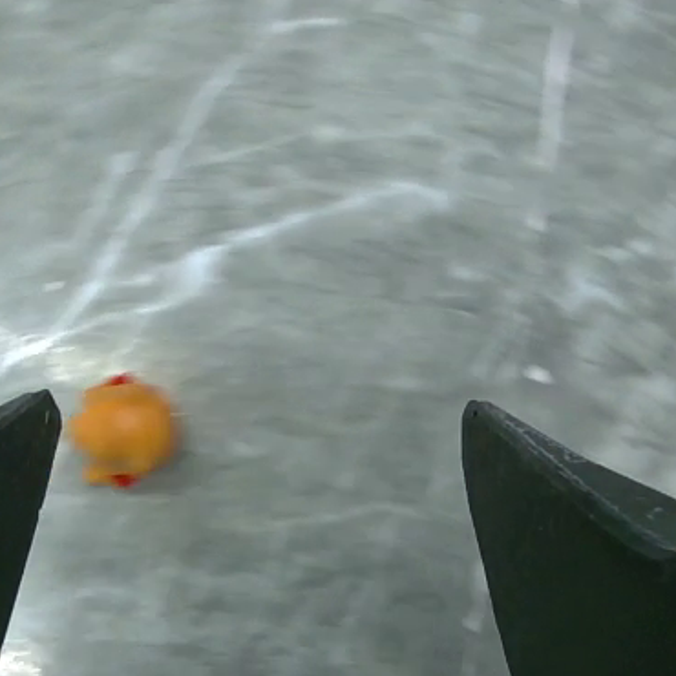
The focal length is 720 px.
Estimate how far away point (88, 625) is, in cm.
21.0
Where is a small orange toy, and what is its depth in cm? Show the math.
Position in the image: (126, 424)
Edges: (77, 447), (174, 413)
Apparent size = √((174 − 77)² + (447 − 413)²) = 103 px
Real size ≈ 2.6 cm
Distance = focal length × real size ÷ apparent size = 720 × 2.6 ÷ 103 = 18.2 cm
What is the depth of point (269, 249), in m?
0.241
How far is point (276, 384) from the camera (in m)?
0.233
